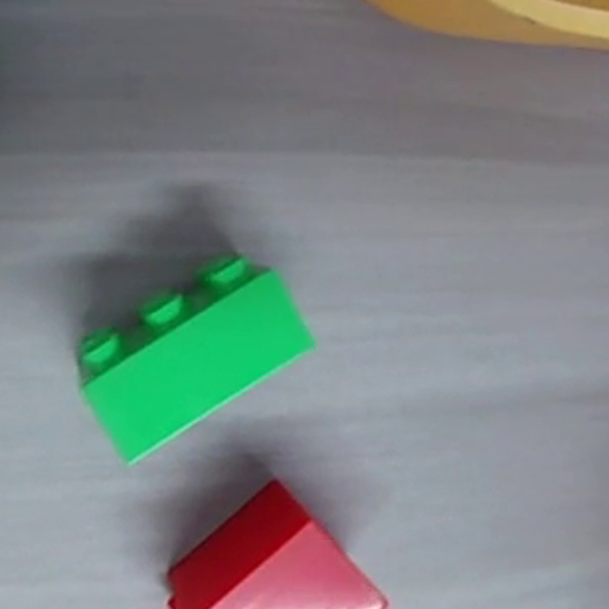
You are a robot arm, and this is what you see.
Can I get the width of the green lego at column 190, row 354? Roughly 0.03 m.
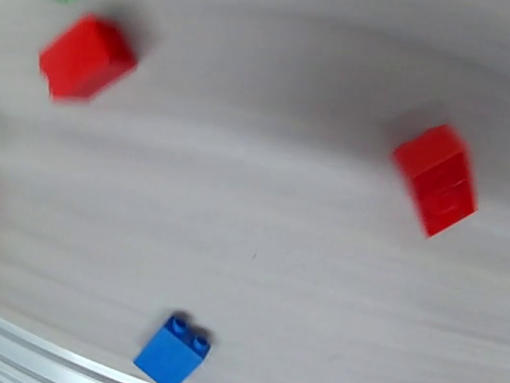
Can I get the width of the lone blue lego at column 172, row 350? Roughly 0.03 m.
